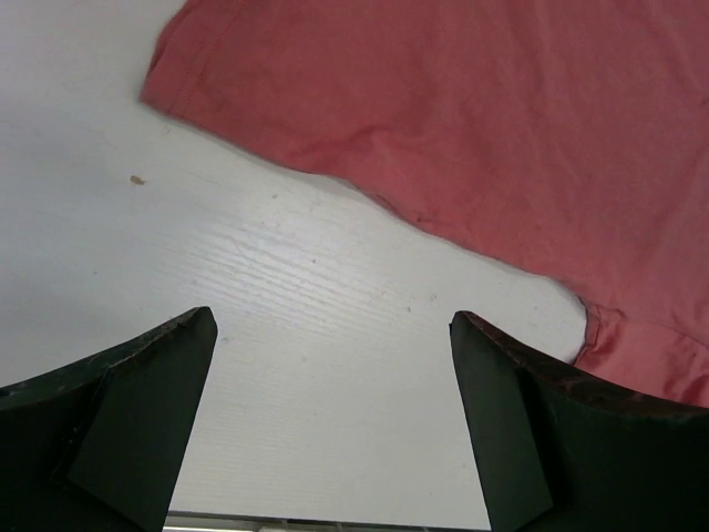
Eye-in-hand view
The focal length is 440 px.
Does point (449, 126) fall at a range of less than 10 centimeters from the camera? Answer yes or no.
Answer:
no
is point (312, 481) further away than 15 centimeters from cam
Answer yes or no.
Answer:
yes
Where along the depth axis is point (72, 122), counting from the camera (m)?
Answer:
0.205 meters
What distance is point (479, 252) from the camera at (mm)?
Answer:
308 millimeters
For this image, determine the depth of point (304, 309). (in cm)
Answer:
28.0 centimeters
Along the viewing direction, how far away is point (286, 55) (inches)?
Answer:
8.6 inches
